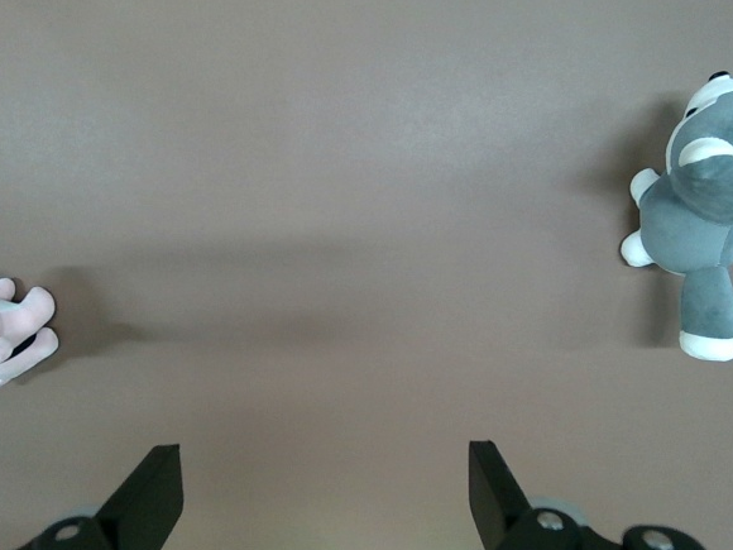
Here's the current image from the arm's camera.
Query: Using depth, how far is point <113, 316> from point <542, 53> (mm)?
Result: 610 millimeters
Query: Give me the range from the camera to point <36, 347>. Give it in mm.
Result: 599 millimeters
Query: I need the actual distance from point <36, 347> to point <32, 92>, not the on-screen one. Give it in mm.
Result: 309 millimeters
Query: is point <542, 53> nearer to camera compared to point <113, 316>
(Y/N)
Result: Y
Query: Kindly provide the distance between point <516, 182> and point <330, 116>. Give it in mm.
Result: 229 millimeters
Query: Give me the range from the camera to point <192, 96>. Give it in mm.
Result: 566 millimeters
